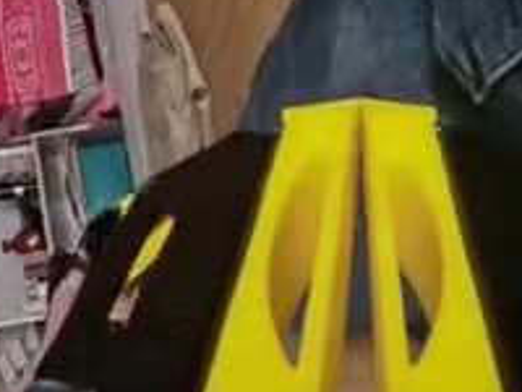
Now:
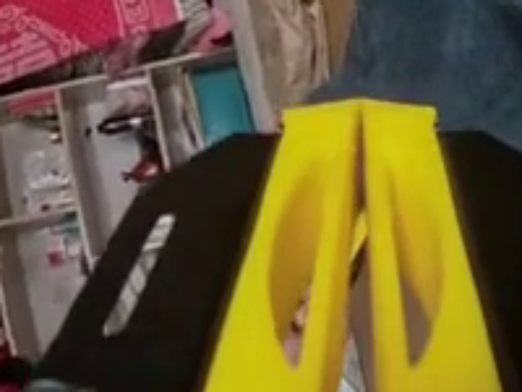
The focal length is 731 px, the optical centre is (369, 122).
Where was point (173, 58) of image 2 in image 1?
[60, 129]
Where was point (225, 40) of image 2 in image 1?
[113, 114]
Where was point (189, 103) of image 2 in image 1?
[73, 174]
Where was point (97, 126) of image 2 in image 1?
out of view
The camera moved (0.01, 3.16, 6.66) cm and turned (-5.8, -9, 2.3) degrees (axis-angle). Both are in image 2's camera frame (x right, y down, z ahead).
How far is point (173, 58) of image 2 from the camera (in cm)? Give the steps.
In image 1: (60, 129)
Lens distortion: too large to triangulate
Depth: about 330.6 cm
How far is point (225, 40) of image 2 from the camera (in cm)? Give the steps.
In image 1: (113, 114)
Lens distortion: too large to triangulate
Depth: about 321.2 cm
